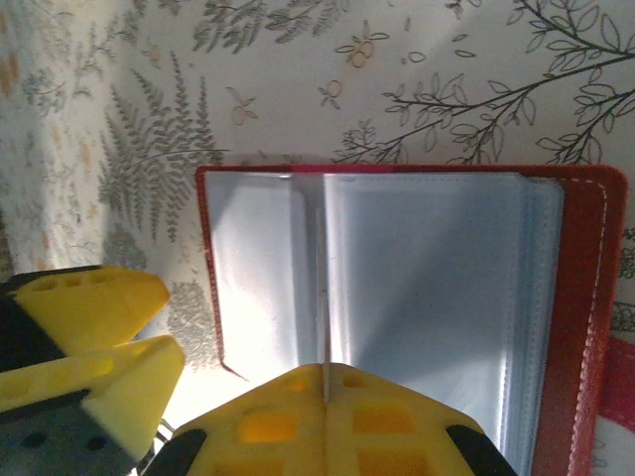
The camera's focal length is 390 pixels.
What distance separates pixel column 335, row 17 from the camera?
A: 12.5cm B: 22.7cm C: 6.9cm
A

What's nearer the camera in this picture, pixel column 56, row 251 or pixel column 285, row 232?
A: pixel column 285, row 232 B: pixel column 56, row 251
A

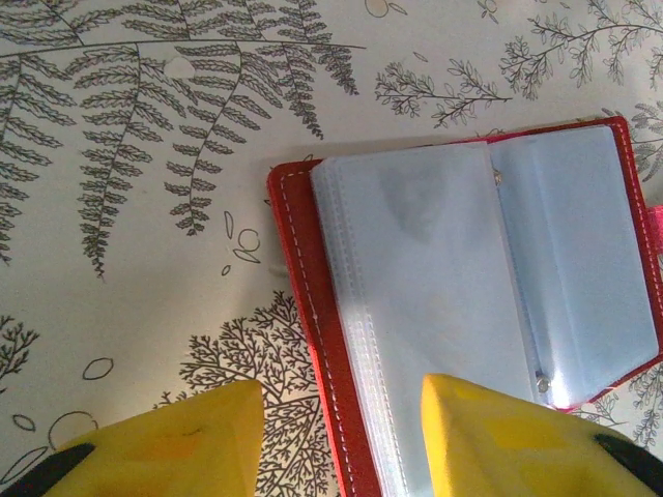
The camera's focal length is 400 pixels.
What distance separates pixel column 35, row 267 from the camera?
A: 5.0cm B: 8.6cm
B

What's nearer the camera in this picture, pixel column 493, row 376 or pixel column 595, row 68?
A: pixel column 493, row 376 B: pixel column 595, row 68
A

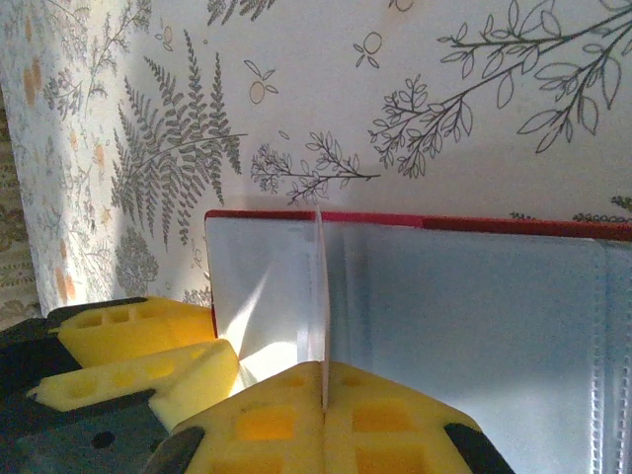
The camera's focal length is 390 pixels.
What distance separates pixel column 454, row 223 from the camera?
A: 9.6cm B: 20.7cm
A

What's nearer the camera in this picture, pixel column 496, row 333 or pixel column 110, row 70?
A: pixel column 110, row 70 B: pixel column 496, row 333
B

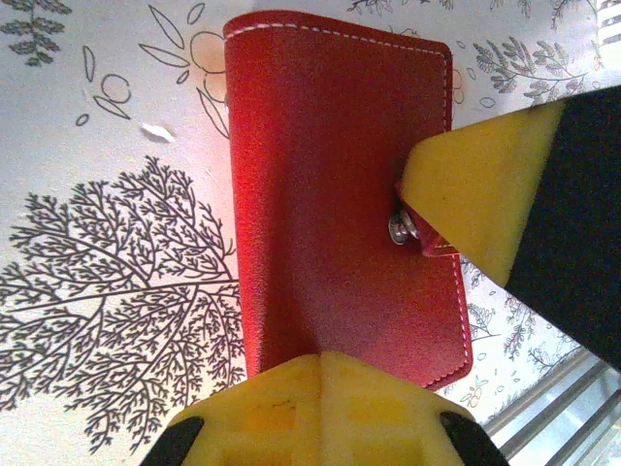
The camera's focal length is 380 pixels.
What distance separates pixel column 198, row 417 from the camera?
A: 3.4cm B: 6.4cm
B

